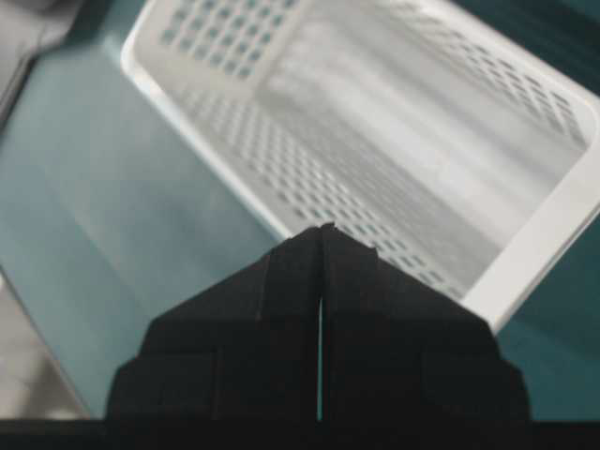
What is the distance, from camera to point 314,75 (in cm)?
46.0

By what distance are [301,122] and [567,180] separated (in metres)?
0.25

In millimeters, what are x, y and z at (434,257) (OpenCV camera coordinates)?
(90, 15, 397)

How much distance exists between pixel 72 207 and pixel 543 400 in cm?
46.3

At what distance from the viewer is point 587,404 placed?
341 mm

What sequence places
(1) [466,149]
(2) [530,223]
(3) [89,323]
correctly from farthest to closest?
(3) [89,323]
(1) [466,149]
(2) [530,223]

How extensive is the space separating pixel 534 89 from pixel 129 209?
0.38 meters

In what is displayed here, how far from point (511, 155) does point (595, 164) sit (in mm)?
137

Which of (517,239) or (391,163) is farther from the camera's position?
(391,163)

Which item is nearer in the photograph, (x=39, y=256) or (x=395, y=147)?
(x=395, y=147)

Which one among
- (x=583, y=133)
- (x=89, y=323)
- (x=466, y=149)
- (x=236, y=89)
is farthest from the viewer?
(x=89, y=323)

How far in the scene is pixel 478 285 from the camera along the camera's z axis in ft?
0.89

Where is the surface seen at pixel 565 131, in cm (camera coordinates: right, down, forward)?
(14.8, -5.6, 33.3)

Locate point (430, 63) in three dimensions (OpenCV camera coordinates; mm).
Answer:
(90, -114, 406)

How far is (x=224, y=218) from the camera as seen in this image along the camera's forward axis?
498 millimetres

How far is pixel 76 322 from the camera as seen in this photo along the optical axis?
0.59 m

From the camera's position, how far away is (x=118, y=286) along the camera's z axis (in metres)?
0.56

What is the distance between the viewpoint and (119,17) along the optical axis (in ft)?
1.93

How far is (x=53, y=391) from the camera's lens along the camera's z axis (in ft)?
1.99

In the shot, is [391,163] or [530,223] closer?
[530,223]

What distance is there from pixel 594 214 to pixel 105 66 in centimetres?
49.0

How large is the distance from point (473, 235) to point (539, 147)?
0.07m

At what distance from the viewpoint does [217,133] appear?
371 mm
